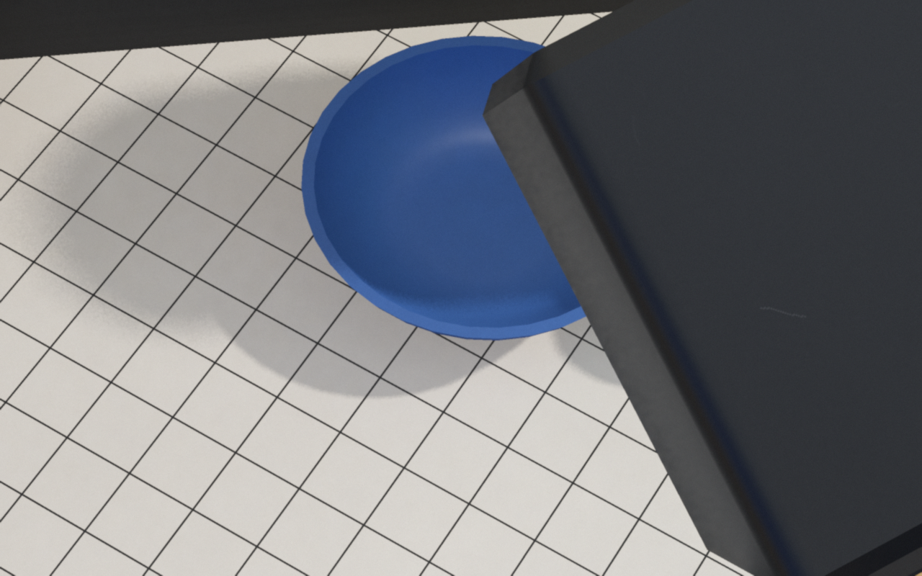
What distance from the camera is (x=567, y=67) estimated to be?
9.52 inches

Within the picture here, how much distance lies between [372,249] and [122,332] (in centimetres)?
6.3

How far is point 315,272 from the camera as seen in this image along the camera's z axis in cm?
62.0

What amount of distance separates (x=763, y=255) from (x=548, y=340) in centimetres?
36.9

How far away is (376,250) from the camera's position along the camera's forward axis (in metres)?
0.62

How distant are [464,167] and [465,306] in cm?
4.1

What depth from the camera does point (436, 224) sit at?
2.048 feet

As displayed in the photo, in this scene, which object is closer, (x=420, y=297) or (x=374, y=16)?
(x=420, y=297)

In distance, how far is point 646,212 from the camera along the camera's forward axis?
242 mm

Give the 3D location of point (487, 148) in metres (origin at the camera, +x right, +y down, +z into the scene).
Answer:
(0.007, -0.035, 0.637)

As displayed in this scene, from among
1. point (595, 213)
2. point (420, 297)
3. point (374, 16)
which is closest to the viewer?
point (595, 213)

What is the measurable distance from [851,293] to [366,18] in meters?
0.42

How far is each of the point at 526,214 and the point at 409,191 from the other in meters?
0.03

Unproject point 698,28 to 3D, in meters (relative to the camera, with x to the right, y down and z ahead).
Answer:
(0.023, -0.025, 0.243)

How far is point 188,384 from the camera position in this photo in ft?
1.97

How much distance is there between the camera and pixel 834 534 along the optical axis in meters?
0.24

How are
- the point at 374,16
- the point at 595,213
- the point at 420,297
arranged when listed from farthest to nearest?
the point at 374,16
the point at 420,297
the point at 595,213

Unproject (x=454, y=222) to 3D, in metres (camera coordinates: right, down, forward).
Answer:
(-0.002, -0.016, 0.625)

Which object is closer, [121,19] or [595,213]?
[595,213]

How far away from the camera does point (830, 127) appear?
0.24 meters

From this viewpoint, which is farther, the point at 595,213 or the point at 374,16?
the point at 374,16

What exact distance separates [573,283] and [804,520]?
48mm

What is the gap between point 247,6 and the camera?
2.116 feet
